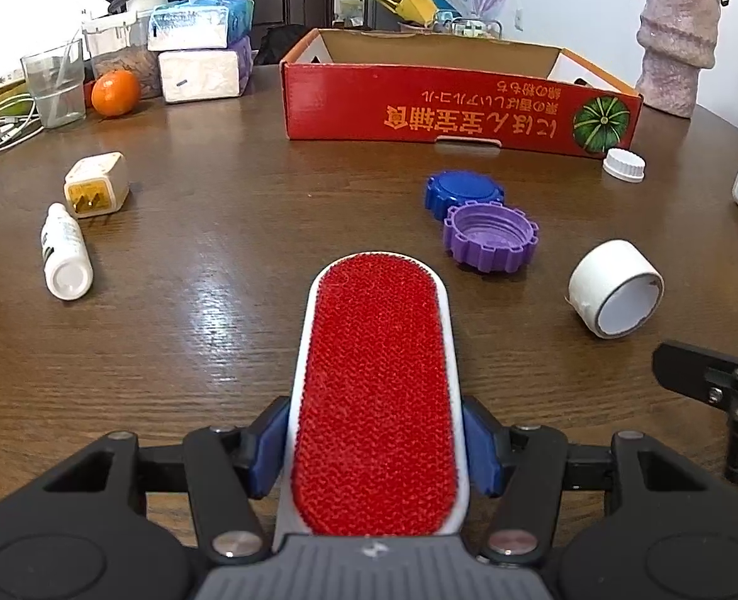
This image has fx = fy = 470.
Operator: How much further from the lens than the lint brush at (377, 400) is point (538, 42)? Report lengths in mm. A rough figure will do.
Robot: 1421 millimeters
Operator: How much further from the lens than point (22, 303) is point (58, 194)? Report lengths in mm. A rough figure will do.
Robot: 107 millimeters
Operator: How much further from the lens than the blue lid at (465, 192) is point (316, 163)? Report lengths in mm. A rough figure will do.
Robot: 69 millimeters
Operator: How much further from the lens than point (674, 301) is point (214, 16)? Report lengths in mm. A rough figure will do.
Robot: 206 millimeters
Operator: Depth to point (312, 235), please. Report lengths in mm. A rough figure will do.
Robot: 285 millimeters
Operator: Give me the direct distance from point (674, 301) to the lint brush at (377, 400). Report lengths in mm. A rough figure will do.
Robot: 213 millimeters
